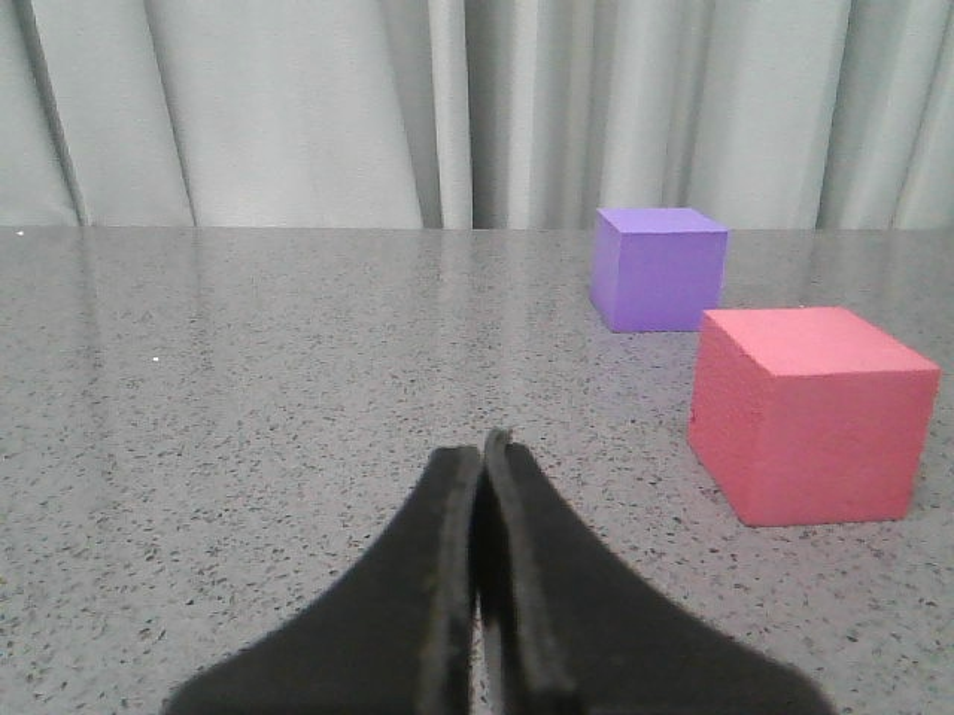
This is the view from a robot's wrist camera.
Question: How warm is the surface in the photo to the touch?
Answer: The photo can't tell that.

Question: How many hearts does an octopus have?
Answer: Three

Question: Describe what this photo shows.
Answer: Two cubes, one pink-red and one purple, sit on the right side of a speckled grey surface. The dark, pointed tips of what looks like a gripper reach in from the bottom. Behind the surface hangs a pale, folded backdrop that looks like a curtain.

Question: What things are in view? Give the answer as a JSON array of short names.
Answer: ["pink-red cube", "purple cube", "speckled grey surface", "dark gripper tips", "pale curtain-like backdrop"]

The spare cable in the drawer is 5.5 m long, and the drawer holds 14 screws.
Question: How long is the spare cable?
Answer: 5.5 m

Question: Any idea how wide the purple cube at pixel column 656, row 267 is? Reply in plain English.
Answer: About 7.9 centimeters.

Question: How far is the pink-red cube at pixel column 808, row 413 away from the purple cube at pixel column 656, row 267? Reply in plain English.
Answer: It's about 18.0 centimeters.

